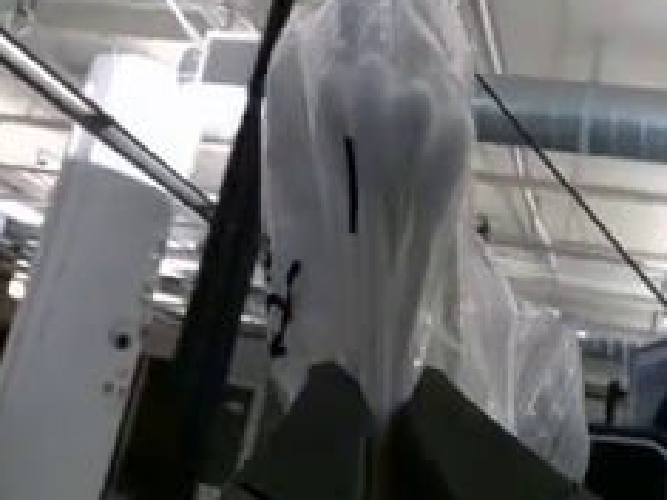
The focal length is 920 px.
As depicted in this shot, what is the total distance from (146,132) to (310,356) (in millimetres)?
4893

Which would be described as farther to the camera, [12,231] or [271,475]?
[12,231]

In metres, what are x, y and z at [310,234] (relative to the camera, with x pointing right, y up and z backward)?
(-0.003, 0.002, -0.112)

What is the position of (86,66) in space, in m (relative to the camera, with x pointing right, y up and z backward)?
(-1.393, 1.027, -5.116)

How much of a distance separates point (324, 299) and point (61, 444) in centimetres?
475.3

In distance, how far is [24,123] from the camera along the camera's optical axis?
18.020ft

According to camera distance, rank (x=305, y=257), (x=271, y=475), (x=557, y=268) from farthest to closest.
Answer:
(x=557, y=268), (x=305, y=257), (x=271, y=475)

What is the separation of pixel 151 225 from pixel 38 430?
1.218 m

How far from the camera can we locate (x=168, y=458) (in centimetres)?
68.3

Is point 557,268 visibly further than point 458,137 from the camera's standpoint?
Yes

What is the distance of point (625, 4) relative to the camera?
3.736 m

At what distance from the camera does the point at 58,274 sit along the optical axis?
4660 mm

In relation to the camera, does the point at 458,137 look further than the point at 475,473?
Yes

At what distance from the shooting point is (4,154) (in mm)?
5574

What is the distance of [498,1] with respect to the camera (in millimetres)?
3923

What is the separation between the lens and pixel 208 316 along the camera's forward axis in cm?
70.9

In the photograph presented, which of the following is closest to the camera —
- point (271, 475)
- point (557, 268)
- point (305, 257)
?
point (271, 475)

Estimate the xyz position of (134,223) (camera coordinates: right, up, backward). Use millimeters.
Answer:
(-1070, 143, -4897)

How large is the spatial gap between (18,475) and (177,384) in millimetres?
4135

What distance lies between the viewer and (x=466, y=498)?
0.238 ft

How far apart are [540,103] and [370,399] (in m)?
3.977

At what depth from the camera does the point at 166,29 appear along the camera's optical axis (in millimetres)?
4661

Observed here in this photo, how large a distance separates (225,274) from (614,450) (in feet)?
1.632
